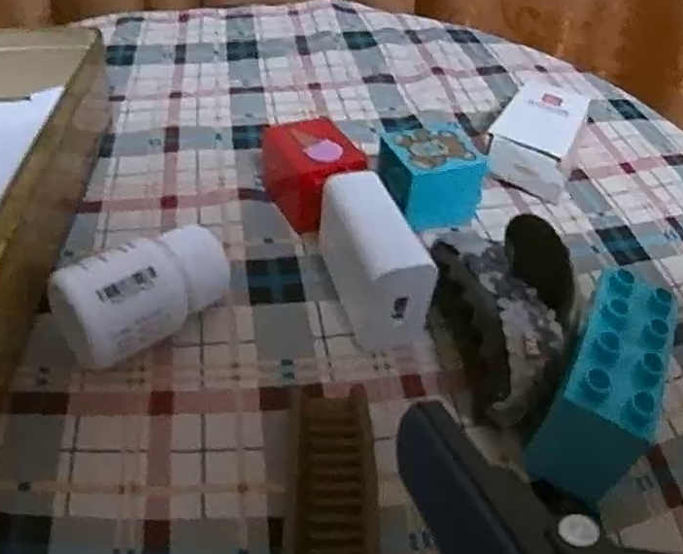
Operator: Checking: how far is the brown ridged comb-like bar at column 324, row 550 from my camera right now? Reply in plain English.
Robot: The distance from the camera to the brown ridged comb-like bar at column 324, row 550 is 0.140m.
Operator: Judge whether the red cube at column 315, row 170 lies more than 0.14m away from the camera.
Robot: yes
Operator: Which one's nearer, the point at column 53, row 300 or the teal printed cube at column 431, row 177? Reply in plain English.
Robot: Looking at the point at column 53, row 300 and the teal printed cube at column 431, row 177, the camera sits closer to the point at column 53, row 300.
